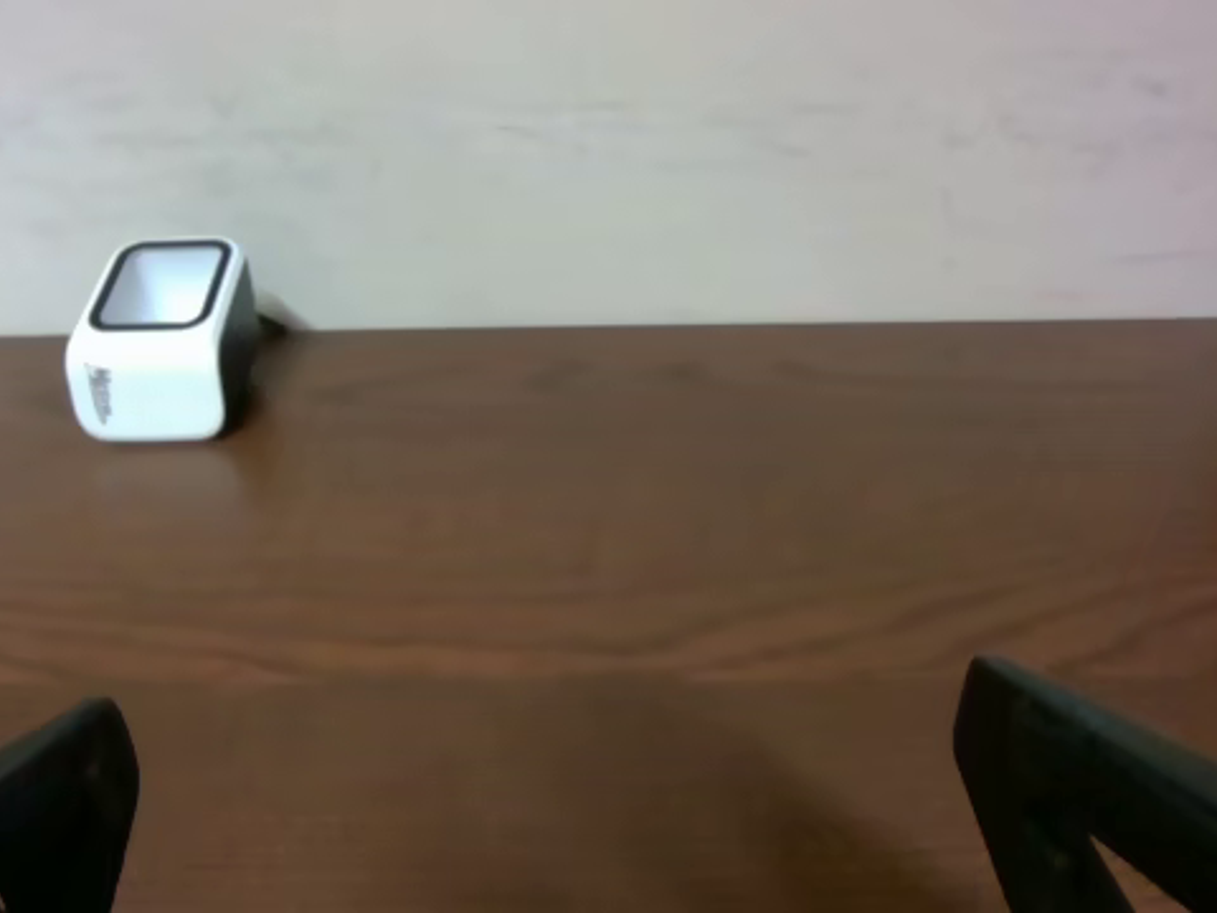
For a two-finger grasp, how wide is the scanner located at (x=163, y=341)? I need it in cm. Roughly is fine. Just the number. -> 11
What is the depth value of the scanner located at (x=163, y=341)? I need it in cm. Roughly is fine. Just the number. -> 45
